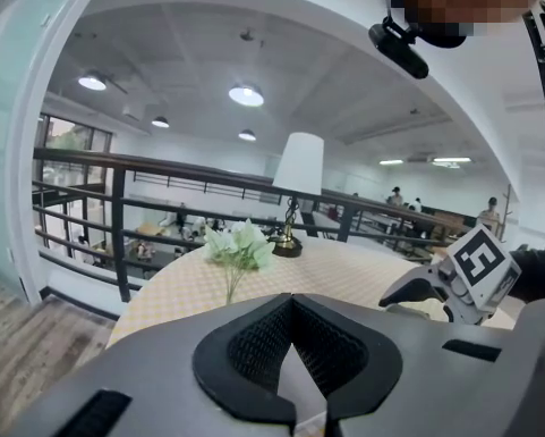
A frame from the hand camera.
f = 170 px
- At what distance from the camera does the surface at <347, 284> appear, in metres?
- 0.41 m.
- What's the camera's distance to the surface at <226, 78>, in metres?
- 3.03 m.
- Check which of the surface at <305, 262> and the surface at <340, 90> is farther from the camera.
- The surface at <340, 90>.
